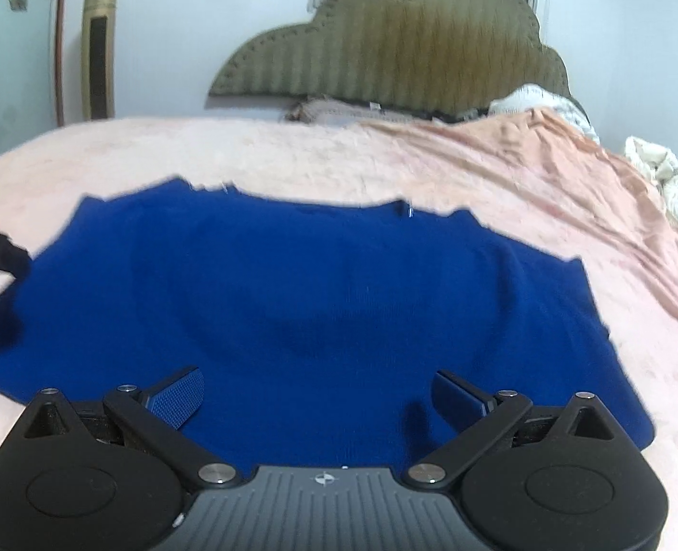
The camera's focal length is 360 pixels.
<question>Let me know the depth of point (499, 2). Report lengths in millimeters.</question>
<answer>About 1244 mm from the camera.</answer>
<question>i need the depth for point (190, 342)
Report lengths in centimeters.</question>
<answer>The depth is 17.7 cm.</answer>
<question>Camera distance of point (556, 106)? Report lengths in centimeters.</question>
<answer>I'd say 72.8 cm.</answer>
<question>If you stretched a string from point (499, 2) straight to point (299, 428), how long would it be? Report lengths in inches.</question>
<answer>I get 77.5 in.</answer>
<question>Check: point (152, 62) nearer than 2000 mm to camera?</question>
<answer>Yes.</answer>
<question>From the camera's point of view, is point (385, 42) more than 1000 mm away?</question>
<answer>Yes.</answer>
